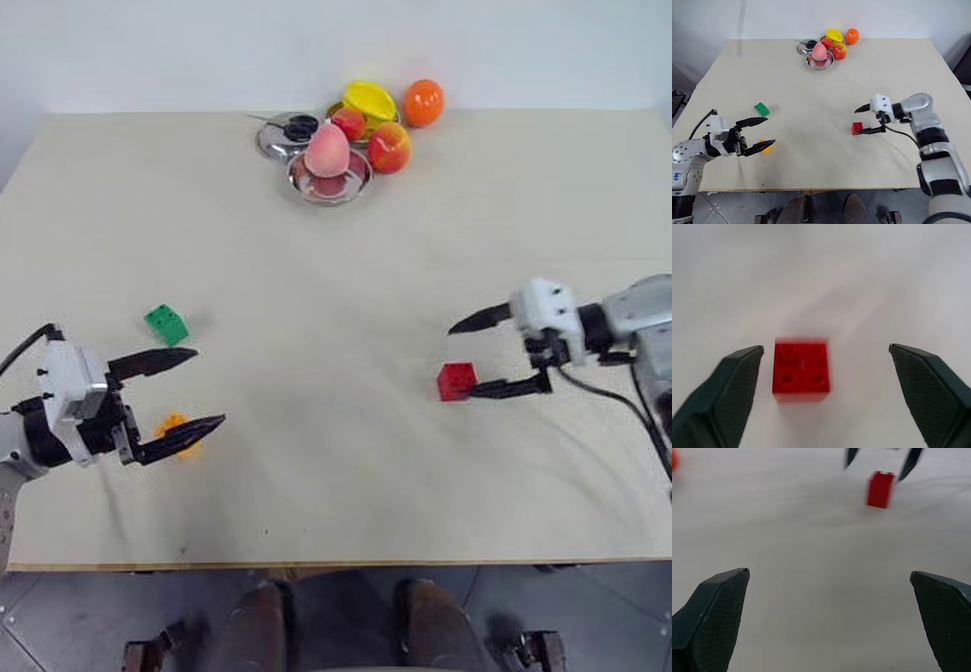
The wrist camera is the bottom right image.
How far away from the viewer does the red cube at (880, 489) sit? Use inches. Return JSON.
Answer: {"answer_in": 12.9}
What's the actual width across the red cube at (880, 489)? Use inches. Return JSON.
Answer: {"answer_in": 1.2}
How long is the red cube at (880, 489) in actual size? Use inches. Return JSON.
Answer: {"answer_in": 1.9}
